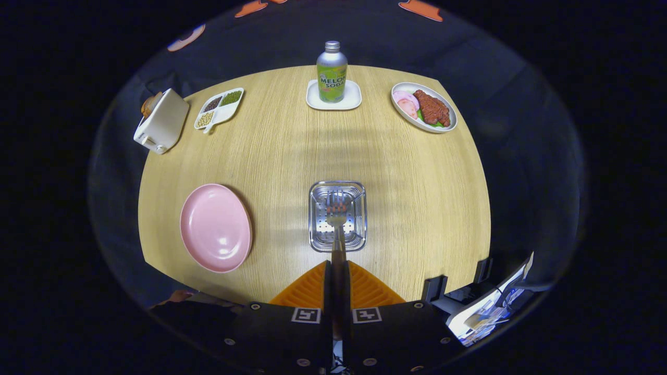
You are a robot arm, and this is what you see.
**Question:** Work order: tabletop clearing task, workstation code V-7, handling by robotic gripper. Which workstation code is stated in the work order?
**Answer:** The workstation code stated in the work order is V-7.

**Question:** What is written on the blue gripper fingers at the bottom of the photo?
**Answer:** The gripper fingers are orange and black, not blue.

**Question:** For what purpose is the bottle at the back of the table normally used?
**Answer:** Holding a drink

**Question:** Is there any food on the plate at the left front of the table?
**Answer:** No, it is empty.

**Question:** Less than 200mm between the lens and the white divided dish at pixel 219,108? Write 1 for yes and 0 for no.
**Answer:** 0

**Question:** Where along the depth axis is the small white square tray at pixel 350,98, counting from the camera (millimeters)? Answer in a sentence.
**Answer:** Looking through the camera, the small white square tray at pixel 350,98 is about 363mm away.

